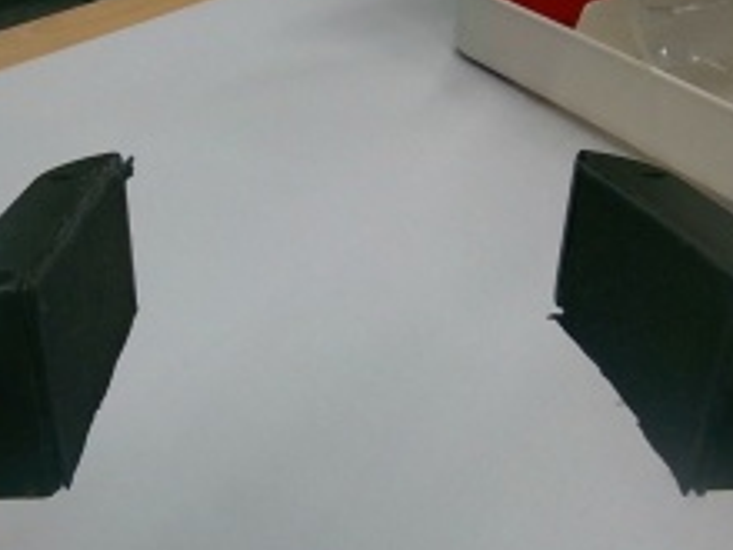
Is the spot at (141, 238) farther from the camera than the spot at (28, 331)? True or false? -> true
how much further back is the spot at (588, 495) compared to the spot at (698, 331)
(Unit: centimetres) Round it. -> about 17 centimeters
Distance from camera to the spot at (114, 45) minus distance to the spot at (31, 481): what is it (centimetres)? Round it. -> about 34 centimeters
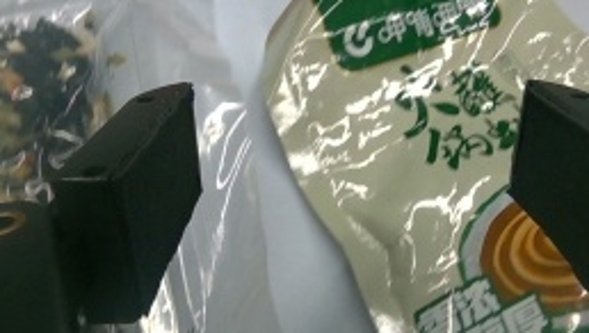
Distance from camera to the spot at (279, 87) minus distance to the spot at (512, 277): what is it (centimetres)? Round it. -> about 4 centimeters
